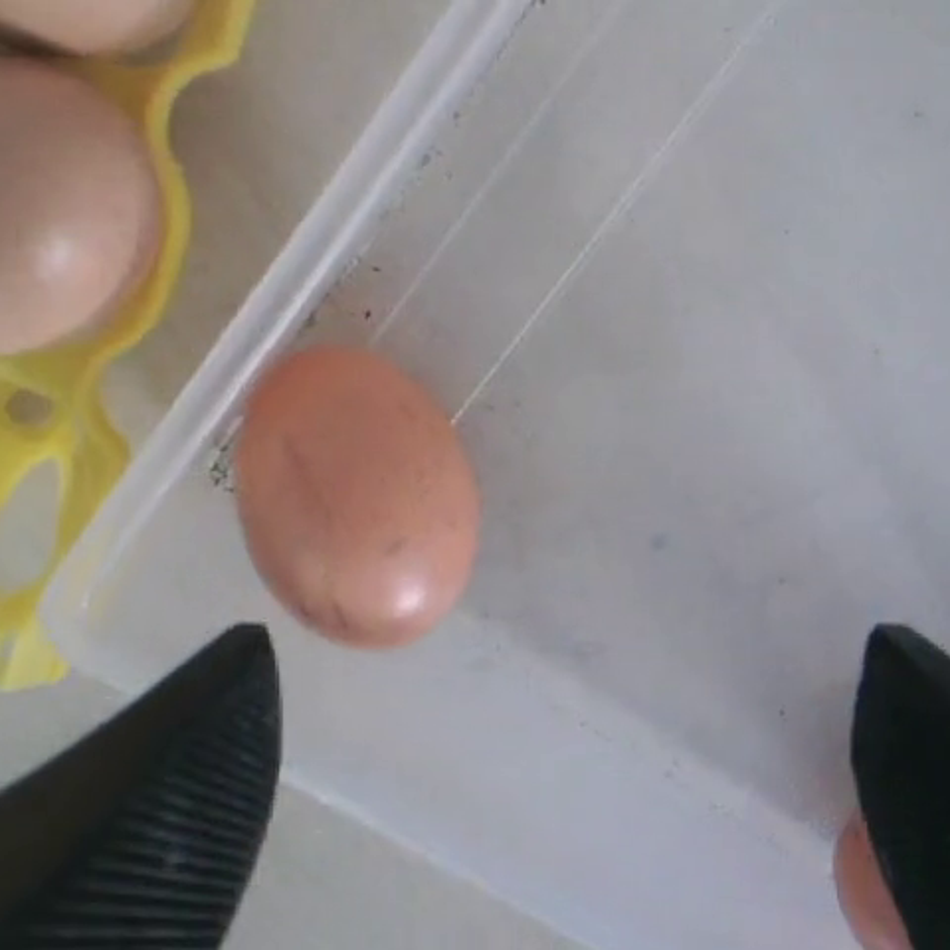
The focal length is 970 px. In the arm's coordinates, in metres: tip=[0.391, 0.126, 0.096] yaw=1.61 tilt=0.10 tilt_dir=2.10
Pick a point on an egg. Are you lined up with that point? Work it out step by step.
Egg: at (42, 226)
Where the gripper would land: (534, 439)
Gap right in the image ≈ -0.070 m
Gap up in the image ≈ 0.052 m
Image right, in the arm's axes = (cos(yaw), sin(yaw)) = (cos(1.61), sin(1.61)) = (-0.039, 0.999)
Image up, in the arm's axes = (-sin(yaw), cos(yaw)) = (-0.999, -0.039)
Move = gap right × image right + gap up × image up = -0.070 × (-0.039, 0.999) + 0.052 × (-0.999, -0.039) = (-0.049, -0.072) m
New position = tip + move = (0.391, 0.126) + (-0.049, -0.072) = (0.342, 0.054) m
Length of the move = √((-0.049)² + (-0.072)²) = 0.087 m
Lined up (within 0.02 m)? 0.087 ≥ 0.02, so no
